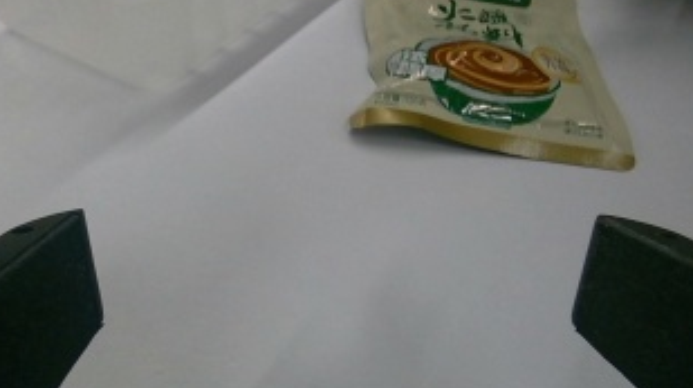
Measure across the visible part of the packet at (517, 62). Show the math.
Actual size ~ 11.9 cm
Opposite edges: (371, 47), (597, 71)
Apparent size = sqrt((597 - 371)**2 + (71 - 47)**2) = 227 px
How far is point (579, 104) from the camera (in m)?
0.224
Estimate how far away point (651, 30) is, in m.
0.285
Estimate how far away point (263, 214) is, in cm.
19.5
